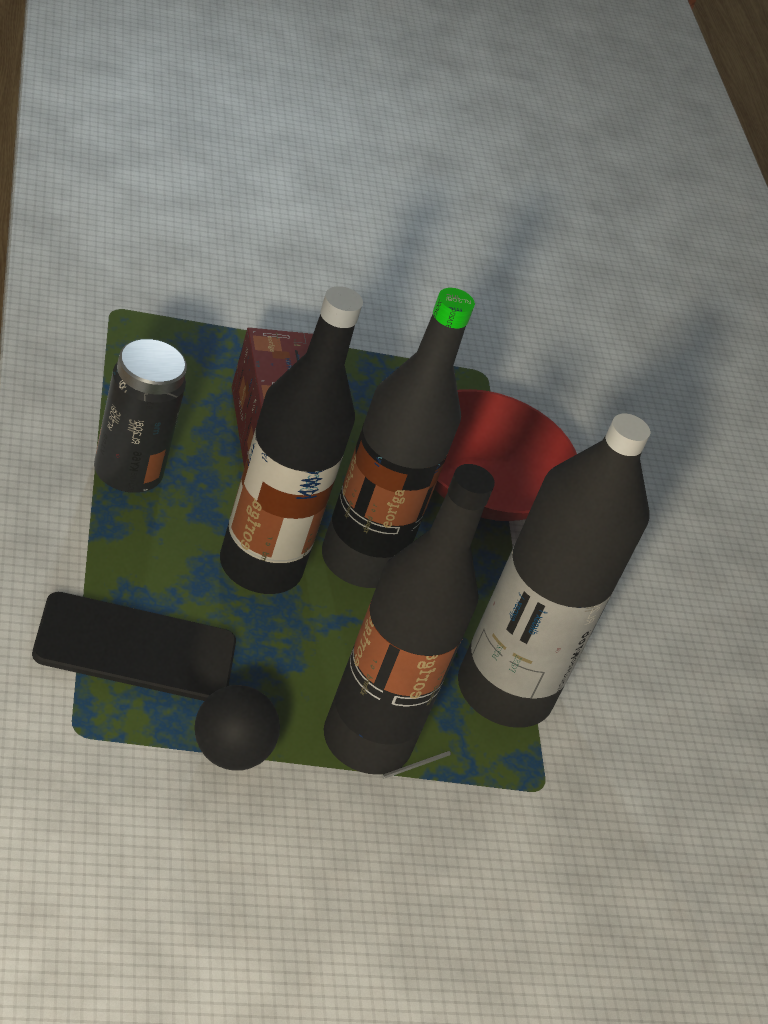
<question>In this image, which is closer: the spot at x=144, y=959 or the jar @ x=140, y=415?</question>
<answer>the spot at x=144, y=959</answer>
<question>Checking: how far is the bottle @ x=558, y=579 from my camera right now, in meters?</question>
<answer>approximately 1.41m</answer>
<question>Please tell me the depth of the spot at x=328, y=390 as seen from the camera. I need it in meters.</question>
<answer>approximately 1.42m</answer>
<question>Check if the spot at x=267, y=994 is closer to camera than the spot at x=167, y=645. Yes or no?</question>
<answer>yes</answer>
<question>What's the spatial distance between the spot at x=328, y=390 and the jar @ x=140, y=415, in meters?</question>
<answer>approximately 0.20m</answer>
<question>how far is the spot at x=167, y=645 from the bottle @ x=558, y=579 in real life
I need it in meters.</question>
<answer>approximately 0.33m</answer>
<question>Are the camera and the spot at x=444, y=654 separated by more than 2m? Yes or no?</question>
<answer>no</answer>
